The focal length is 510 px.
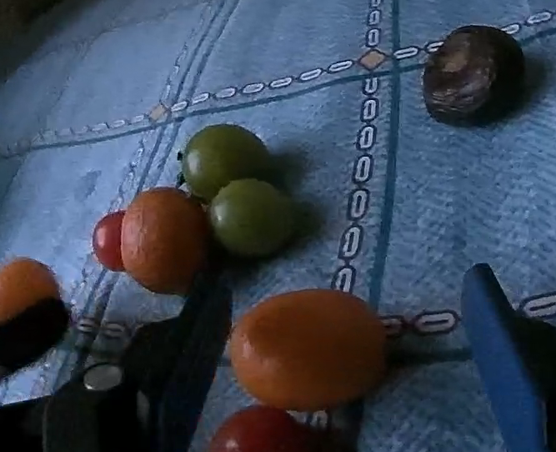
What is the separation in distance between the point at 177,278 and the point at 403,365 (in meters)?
0.082

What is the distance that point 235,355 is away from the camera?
0.131m

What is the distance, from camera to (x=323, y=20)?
263 mm

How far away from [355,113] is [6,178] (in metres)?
0.247

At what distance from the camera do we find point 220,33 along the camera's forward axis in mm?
303

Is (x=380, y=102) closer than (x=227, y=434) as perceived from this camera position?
No

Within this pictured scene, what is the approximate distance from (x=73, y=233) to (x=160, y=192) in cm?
9.4

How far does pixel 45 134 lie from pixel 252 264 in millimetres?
220

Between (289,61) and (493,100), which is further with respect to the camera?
(289,61)

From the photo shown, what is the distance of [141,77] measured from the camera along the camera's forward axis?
315mm

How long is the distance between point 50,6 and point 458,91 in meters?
0.644

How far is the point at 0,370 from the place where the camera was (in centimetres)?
14.5

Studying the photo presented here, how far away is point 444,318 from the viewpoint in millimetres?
143

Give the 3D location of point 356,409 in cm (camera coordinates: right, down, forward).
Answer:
(2.1, 5.3, 13.9)

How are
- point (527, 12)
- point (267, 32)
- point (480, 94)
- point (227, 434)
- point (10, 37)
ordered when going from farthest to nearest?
point (10, 37), point (267, 32), point (527, 12), point (480, 94), point (227, 434)

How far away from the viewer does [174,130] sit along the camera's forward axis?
26.3 cm

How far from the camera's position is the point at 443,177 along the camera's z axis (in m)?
0.171

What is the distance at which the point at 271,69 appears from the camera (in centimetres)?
25.6

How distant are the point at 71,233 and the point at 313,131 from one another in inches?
5.33

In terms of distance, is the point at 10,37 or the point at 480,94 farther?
the point at 10,37

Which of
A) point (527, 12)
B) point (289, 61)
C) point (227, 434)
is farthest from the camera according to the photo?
point (289, 61)

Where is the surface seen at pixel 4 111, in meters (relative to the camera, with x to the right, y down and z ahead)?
(-0.240, -0.089, 0.392)

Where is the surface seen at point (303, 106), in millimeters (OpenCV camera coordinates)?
(11, -54, 228)
